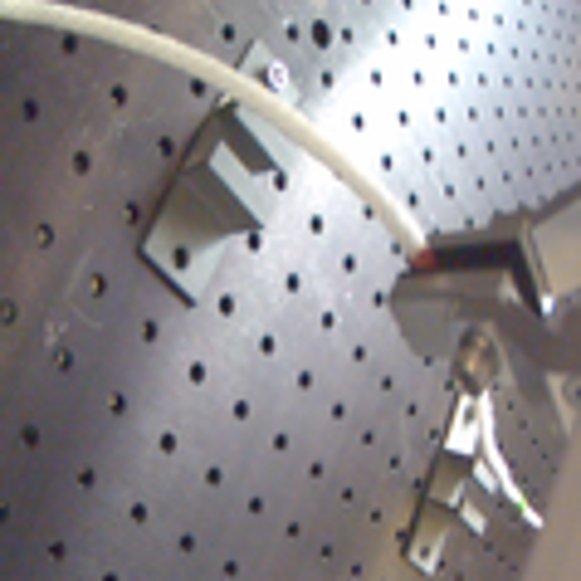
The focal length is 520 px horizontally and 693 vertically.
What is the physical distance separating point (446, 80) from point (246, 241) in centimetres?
16.6

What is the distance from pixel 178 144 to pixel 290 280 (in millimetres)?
75

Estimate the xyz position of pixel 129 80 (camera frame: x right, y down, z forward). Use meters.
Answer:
(-0.063, -0.062, 0.188)

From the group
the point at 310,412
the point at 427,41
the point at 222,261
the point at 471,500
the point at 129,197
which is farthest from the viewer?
the point at 471,500

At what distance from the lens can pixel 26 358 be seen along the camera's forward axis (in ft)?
0.55

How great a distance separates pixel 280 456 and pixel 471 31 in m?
0.25

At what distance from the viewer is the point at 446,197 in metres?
0.30

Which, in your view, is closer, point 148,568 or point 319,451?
point 148,568

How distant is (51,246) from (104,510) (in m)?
0.08

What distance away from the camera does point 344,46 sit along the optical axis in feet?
0.83

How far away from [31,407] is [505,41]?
0.36 metres

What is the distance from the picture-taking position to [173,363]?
0.20 meters

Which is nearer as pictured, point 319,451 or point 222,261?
point 222,261

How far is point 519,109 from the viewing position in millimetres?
363

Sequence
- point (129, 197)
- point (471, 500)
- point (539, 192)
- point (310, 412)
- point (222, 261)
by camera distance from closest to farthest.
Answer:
point (129, 197) → point (222, 261) → point (310, 412) → point (471, 500) → point (539, 192)

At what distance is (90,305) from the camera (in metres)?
0.18

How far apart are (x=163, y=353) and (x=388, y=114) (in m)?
0.15

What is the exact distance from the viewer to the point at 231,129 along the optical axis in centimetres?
19.5

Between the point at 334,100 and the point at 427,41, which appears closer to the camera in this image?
the point at 334,100

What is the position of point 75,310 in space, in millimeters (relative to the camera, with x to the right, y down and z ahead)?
(-79, 5, 178)

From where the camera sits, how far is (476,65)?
0.32 m

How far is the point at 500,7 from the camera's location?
345mm

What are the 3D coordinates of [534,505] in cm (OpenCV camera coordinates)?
(20.2, 13.5, 38.0)
